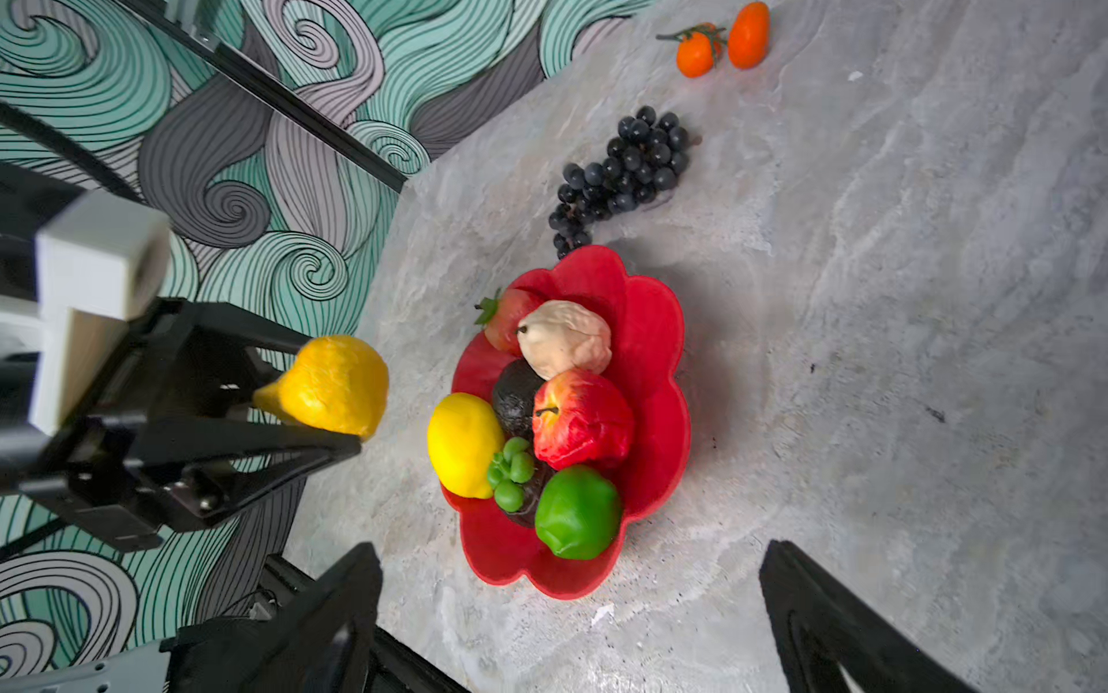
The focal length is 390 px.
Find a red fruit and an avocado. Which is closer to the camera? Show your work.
Red fruit: pixel (582, 422), depth ≈ 25.8 cm
Avocado: pixel (517, 386), depth ≈ 32.5 cm
Compare the depths: 25.8 < 32.5
Closer to the camera: red fruit
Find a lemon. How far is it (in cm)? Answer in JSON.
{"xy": [463, 429], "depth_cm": 32.0}
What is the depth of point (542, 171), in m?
0.516
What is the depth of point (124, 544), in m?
0.175
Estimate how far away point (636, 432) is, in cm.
29.7
